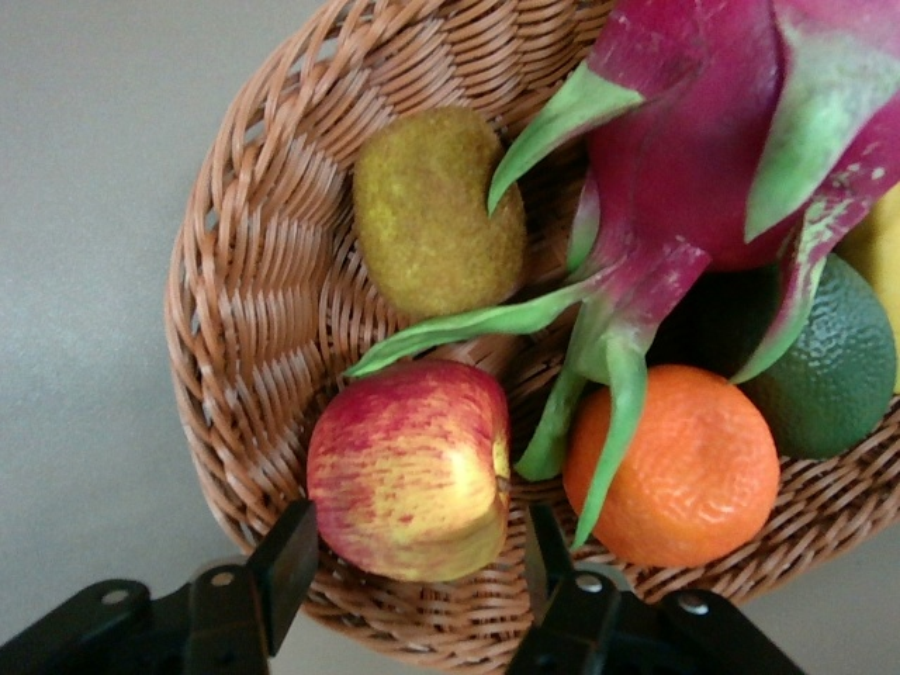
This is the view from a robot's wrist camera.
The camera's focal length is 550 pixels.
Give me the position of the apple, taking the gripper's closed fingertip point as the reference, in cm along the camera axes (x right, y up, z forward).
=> [-0.3, 2.8, -1.2]
